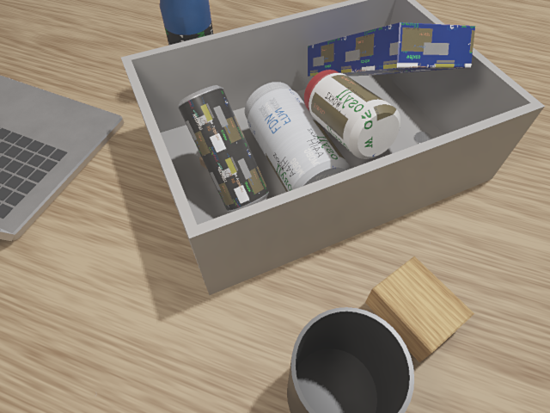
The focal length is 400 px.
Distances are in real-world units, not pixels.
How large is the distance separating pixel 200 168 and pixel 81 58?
32.2cm

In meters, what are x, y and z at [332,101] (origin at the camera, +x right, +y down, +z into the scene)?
(0.060, -0.110, 0.415)

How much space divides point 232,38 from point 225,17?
0.891 feet

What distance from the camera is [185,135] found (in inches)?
21.42

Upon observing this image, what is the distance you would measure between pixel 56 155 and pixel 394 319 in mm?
452

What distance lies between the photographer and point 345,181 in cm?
35.4

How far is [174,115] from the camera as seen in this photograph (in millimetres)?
535

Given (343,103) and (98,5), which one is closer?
(343,103)

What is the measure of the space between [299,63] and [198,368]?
1.351 ft

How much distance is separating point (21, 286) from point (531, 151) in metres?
0.644

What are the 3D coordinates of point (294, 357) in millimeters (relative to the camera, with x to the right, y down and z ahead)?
(14, 106, 278)

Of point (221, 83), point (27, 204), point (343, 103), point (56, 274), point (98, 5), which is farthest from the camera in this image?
point (98, 5)

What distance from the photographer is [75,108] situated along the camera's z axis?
0.561 m

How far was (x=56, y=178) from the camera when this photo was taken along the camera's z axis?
49.0cm

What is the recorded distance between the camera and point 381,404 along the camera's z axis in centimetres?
33.8

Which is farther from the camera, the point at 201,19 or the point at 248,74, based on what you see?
the point at 248,74

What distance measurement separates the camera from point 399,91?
0.597 meters

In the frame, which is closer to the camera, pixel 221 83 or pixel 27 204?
pixel 27 204

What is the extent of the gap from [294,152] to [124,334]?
0.838 ft

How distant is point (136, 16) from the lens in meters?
0.715

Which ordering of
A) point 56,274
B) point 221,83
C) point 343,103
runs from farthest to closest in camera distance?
point 221,83
point 56,274
point 343,103

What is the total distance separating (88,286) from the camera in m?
0.422

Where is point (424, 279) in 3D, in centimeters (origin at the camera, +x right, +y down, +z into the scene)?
(14.6, 7.1, 38.7)
